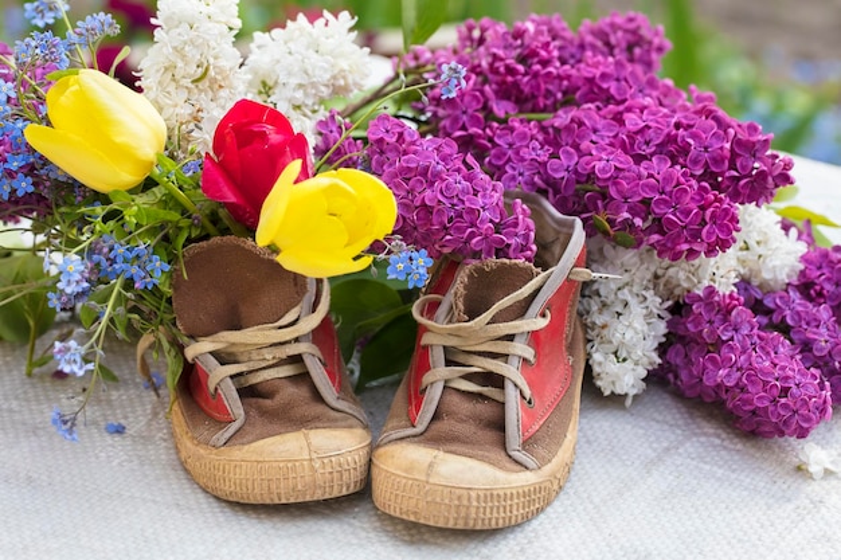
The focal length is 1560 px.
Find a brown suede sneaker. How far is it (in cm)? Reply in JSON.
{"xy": [489, 390], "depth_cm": 60.9}
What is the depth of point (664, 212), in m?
0.63
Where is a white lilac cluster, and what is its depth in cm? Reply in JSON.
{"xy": [667, 285], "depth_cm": 67.8}
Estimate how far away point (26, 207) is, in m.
0.62
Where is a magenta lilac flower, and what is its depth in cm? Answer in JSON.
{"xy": [603, 132], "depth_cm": 66.6}
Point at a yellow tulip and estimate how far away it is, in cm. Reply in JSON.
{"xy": [100, 132], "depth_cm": 56.9}
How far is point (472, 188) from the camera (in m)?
0.60
